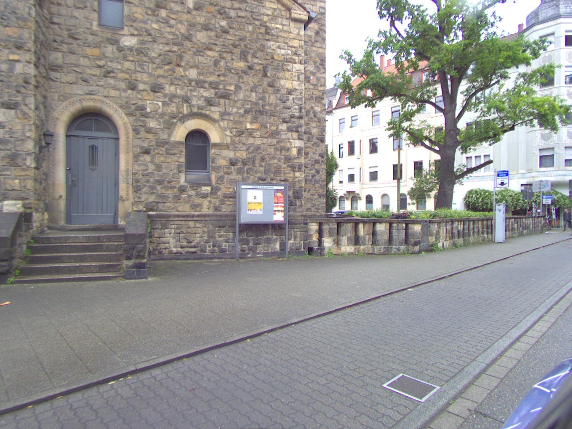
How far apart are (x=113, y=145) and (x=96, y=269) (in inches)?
140

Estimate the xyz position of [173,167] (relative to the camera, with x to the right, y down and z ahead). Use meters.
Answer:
(-2.92, -1.17, 9.03)

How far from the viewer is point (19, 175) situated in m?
6.92

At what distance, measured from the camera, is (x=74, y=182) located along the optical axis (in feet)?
27.6

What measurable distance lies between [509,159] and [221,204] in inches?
1469

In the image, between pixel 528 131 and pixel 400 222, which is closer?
pixel 400 222

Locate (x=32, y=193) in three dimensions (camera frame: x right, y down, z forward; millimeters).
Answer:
(-5265, -417, 7013)

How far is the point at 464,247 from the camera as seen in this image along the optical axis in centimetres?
1384

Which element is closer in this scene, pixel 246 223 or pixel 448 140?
pixel 246 223

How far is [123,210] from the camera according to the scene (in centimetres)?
859

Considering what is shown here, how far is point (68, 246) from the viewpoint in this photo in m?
6.90

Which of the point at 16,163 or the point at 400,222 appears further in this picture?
the point at 400,222

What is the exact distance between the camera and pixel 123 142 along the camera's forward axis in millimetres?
8613

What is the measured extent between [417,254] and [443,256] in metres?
0.74

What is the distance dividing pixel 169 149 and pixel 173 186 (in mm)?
934

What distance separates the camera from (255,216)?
9523mm

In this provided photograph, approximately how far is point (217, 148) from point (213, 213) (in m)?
1.68

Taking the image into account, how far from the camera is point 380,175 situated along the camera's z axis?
155 feet

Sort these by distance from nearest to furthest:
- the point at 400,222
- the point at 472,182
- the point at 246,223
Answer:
1. the point at 246,223
2. the point at 400,222
3. the point at 472,182

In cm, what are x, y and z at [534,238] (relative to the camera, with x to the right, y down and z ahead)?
(1217, 114, 1844)

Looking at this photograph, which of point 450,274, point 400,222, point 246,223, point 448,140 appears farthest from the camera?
point 448,140

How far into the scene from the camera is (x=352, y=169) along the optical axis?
4965 cm

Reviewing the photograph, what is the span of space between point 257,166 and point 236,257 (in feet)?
8.20
